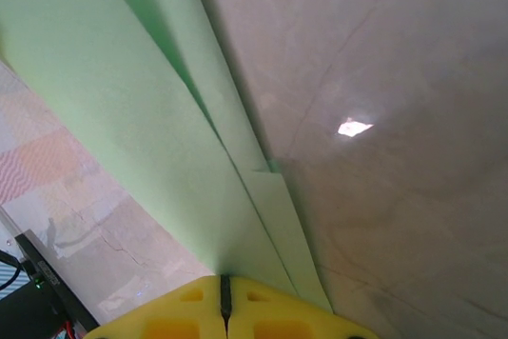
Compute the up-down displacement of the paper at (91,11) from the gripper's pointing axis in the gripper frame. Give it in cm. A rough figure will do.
up: 7 cm
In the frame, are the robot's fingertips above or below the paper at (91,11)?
below
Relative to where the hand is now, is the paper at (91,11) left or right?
left
